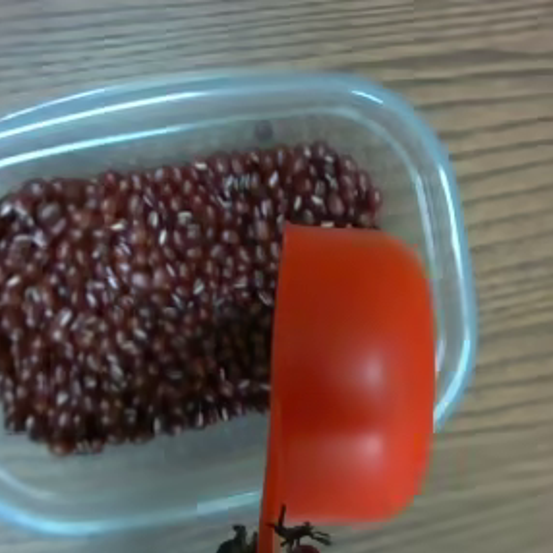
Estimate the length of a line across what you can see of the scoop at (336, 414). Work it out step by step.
Real span ≈ 2.9 cm
Endpoints: (271, 410), (431, 422)
Apparent span = √((431 − 271)² + (422 − 410)²) = 160 px
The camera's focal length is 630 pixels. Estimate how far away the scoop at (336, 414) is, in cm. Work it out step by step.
Depth = focal length × real span ÷ apparent span = 630 × 2.9 ÷ 160 = 11.4 cm
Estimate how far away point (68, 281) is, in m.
0.188
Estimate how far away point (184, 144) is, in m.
0.184
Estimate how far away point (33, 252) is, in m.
0.182
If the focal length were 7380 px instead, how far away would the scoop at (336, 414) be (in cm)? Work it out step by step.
Depth = focal length × real span ÷ apparent span = 7380 × 2.9 ÷ 160 = 133.8 cm
